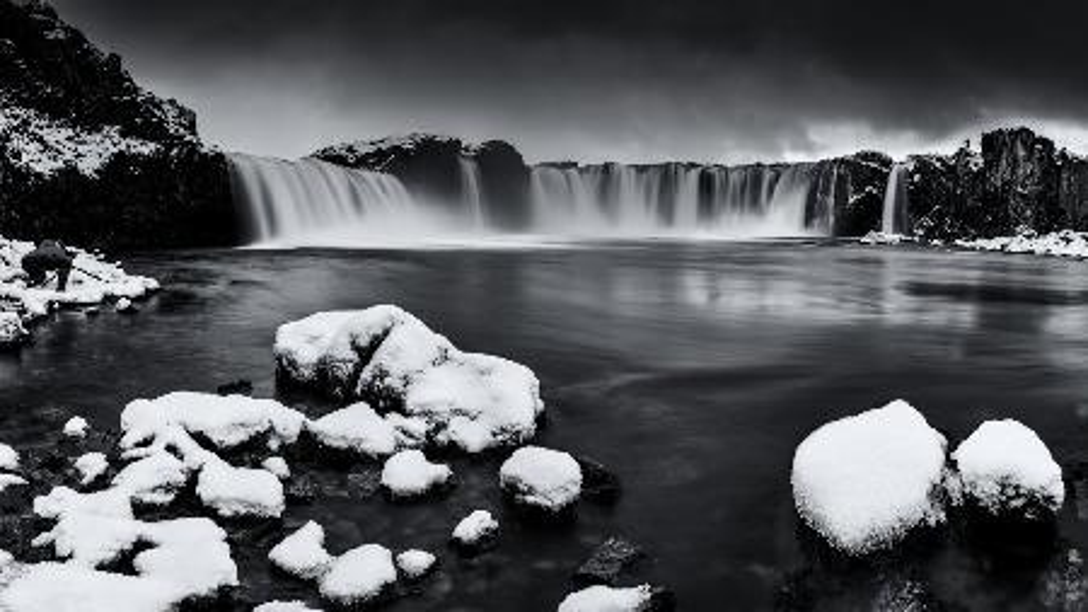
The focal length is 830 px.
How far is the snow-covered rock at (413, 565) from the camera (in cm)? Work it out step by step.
Opposite edges: (395, 561), (437, 561)
Real size ≈ 30.1 cm
Size in pixels = 437 - 395 = 42 px
Distance from the camera = focal length * real size / size in pixels = 830 * 30.1 / 42 = 594.8 cm
